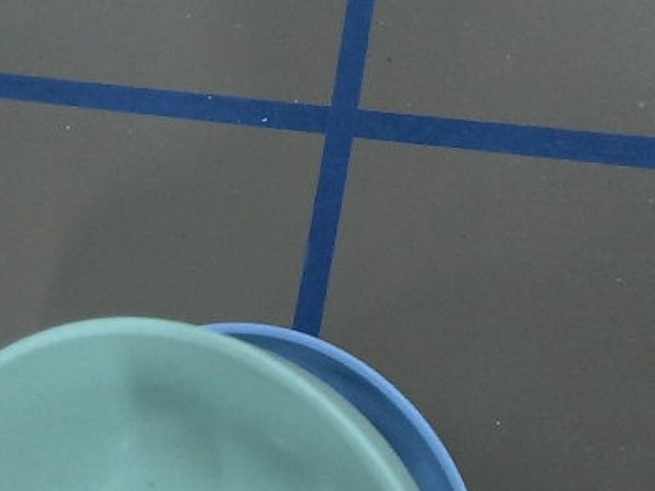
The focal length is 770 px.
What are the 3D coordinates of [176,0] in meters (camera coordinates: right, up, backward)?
(-0.056, 0.092, -0.291)

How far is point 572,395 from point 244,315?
0.113 metres

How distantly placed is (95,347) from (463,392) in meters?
0.116

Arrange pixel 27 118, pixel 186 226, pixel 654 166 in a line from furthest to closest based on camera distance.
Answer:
1. pixel 27 118
2. pixel 186 226
3. pixel 654 166

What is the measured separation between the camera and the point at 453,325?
0.247 m

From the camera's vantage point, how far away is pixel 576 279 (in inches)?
9.35

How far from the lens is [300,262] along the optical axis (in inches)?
10.44

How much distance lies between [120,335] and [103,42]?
15.5cm

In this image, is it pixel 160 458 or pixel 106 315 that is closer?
pixel 160 458

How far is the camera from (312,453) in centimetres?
19.3

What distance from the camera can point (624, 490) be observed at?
0.227m

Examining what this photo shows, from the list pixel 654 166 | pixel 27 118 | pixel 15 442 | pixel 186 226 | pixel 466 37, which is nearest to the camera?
pixel 15 442

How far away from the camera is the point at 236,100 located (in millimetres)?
279

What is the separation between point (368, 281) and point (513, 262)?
0.048m

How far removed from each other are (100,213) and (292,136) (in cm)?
7.9

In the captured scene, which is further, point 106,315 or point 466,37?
point 106,315

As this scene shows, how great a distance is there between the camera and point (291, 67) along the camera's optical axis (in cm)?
27.4

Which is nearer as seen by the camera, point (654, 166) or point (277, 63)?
point (654, 166)

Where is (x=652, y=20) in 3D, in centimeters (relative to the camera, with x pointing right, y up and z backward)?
(10.5, 7.3, -23.9)

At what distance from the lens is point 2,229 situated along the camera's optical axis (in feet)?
0.991

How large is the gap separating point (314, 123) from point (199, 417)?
11.4cm

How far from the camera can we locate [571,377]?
0.235 m

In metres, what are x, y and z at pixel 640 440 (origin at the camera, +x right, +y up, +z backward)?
(0.095, -0.059, -0.227)
